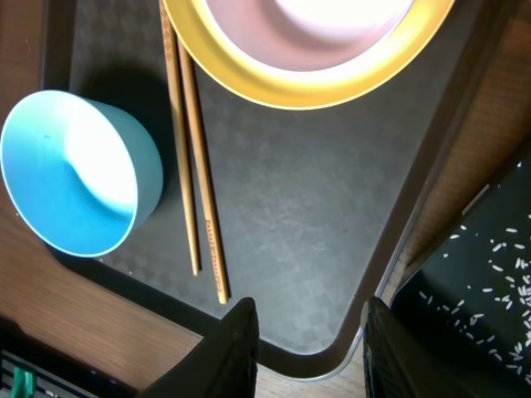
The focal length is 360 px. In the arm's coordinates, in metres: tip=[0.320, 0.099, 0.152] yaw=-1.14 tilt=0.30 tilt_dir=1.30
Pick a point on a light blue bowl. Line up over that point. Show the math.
Light blue bowl: pixel (77, 171)
Where the gripper would land: (362, 194)
Gap right in the image ≈ -0.242 m
Gap up in the image ≈ 0.005 m
Image right, in the arm's axes = (cos(yaw), sin(yaw)) = (cos(-1.14), sin(-1.14)) = (0.418, -0.909)
Image up, in the arm's axes = (-sin(yaw), cos(yaw)) = (0.909, 0.418)
Move = gap right × image right + gap up × image up = -0.242 × (0.418, -0.909) + 0.005 × (0.909, 0.418) = (-0.097, 0.222) m
Goal = tip + move = (0.320, 0.099) + (-0.097, 0.222) = (0.223, 0.321) m
Length of the move = √((-0.097)² + 0.222²) = 0.242 m
Lined up already (within 0.02 m)? 0.242 ≥ 0.02, so no
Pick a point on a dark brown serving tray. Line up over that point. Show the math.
Dark brown serving tray: pixel (310, 221)
Where the gripper would land: (362, 194)
Gap right in the image ≈ -0.037 m
Gap up in the image ≈ -0.023 m
Image right, in the arm's axes = (cos(yaw), sin(yaw)) = (cos(-1.14), sin(-1.14)) = (0.418, -0.909)
Image up, in the arm's axes = (-sin(yaw), cos(yaw)) = (0.909, 0.418)
Move = gap right × image right + gap up × image up = -0.037 × (0.418, -0.909) + (-0.023) × (0.909, 0.418) = (-0.036, 0.024) m
Goal = tip + move = (0.320, 0.099) + (-0.036, 0.024) = (0.284, 0.123) m
Length of the move = √((-0.036)² + 0.024²) = 0.043 m
Lined up already (within 0.02 m)? 0.043 ≥ 0.02, so no
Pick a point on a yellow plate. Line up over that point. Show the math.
Yellow plate: pixel (288, 94)
Where the gripper would land: (362, 194)
Gap right in the image ≈ -0.048 m
Gap up in the image ≈ 0.066 m
Image right, in the arm's axes = (cos(yaw), sin(yaw)) = (cos(-1.14), sin(-1.14)) = (0.418, -0.909)
Image up, in the arm's axes = (-sin(yaw), cos(yaw)) = (0.909, 0.418)
Move = gap right × image right + gap up × image up = -0.048 × (0.418, -0.909) + 0.066 × (0.909, 0.418) = (0.040, 0.071) m
Goal = tip + move = (0.320, 0.099) + (0.040, 0.071) = (0.360, 0.170) m
Length of the move = √(0.040² + 0.071²) = 0.081 m
Lined up already (within 0.02 m)? 0.081 ≥ 0.02, so no
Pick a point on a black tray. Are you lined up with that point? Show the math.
Black tray: pixel (476, 287)
Where the gripper would land: (362, 194)
Gap right in the image ≈ 0.080 m
Gap up in the image ≈ -0.061 m
Image right, in the arm's axes = (cos(yaw), sin(yaw)) = (cos(-1.14), sin(-1.14)) = (0.418, -0.909)
Image up, in the arm's axes = (-sin(yaw), cos(yaw)) = (0.909, 0.418)
Move = gap right × image right + gap up × image up = 0.080 × (0.418, -0.909) + (-0.061) × (0.909, 0.418) = (-0.022, -0.098) m
Goal = tip + move = (0.320, 0.099) + (-0.022, -0.098) = (0.298, 0.001) m
Length of the move = √((-0.022)² + (-0.098)²) = 0.100 m
Lined up (within 0.02 m)? 0.100 ≥ 0.02, so no
